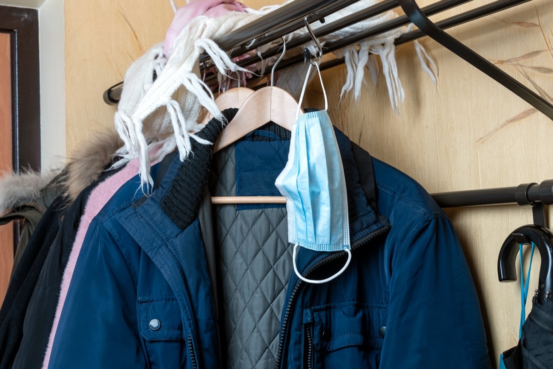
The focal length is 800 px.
The jacket collar at 201,165 has a width of 27.9 cm.
The jacket collar at 201,165 has a depth from the camera of 107.4 cm.
The maximum extent of the blue surgical face mask at 314,187 is roughly 27.1 cm.
For the blue surgical face mask at 314,187, the width is 8.4 cm.
Looking through the camera, the pocket flap at 347,326 is about 105.2 cm away.
